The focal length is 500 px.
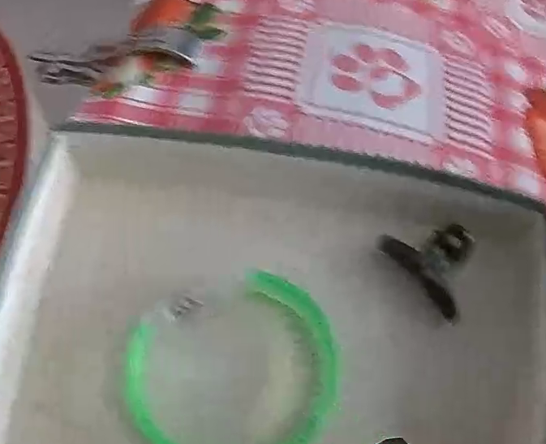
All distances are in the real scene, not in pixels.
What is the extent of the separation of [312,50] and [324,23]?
25 mm

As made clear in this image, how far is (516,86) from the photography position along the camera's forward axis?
10.33 inches

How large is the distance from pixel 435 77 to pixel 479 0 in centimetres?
9.6

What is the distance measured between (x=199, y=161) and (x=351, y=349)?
94mm

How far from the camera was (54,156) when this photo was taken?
0.615 feet

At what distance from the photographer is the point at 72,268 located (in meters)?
0.19

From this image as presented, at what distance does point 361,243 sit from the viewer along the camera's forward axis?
0.20 meters

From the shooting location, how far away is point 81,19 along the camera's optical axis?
3.197 feet

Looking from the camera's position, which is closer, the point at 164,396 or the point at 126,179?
the point at 164,396

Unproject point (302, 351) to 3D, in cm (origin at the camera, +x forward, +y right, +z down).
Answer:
(18.3, 1.2, 4.7)

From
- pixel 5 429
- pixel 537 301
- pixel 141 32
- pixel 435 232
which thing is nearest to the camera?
pixel 5 429

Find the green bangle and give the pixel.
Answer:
(230, 375)

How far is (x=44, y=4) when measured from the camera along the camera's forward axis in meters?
0.99

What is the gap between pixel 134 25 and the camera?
26.9 cm

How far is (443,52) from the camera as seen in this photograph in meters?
0.27

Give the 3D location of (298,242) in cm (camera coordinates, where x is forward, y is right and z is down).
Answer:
(20.3, 1.0, 0.8)

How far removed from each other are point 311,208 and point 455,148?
8.7 centimetres

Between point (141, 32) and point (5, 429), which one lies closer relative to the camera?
point (5, 429)
